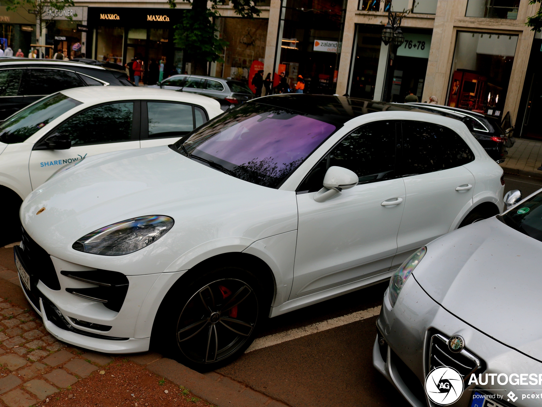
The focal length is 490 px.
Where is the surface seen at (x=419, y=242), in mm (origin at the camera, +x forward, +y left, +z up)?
(4269, -1303, -343)

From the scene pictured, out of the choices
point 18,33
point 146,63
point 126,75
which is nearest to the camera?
point 126,75

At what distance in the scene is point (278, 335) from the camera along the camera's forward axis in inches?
149

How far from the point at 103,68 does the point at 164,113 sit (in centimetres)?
302

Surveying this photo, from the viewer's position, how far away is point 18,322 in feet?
11.0

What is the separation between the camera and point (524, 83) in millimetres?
21441

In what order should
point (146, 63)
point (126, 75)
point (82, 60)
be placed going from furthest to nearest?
point (146, 63) > point (82, 60) > point (126, 75)

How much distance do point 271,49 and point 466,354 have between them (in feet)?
86.8

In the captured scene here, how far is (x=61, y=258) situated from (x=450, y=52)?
23.3 m

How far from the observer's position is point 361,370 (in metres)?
3.44

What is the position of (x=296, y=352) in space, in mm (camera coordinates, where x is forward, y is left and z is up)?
(3567, -188, -1090)

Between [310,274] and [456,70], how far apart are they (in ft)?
73.2

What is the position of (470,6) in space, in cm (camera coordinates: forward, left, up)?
(2222, -906, 897)

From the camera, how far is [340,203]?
358cm

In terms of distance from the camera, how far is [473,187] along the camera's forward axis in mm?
4649

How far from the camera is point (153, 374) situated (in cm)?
284

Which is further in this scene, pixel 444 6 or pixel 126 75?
pixel 444 6

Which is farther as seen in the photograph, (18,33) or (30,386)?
(18,33)

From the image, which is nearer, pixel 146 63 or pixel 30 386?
pixel 30 386

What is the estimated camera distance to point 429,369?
255 centimetres

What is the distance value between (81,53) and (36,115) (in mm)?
32021

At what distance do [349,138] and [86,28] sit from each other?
3722 centimetres

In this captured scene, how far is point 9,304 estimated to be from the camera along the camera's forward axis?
3.59 metres
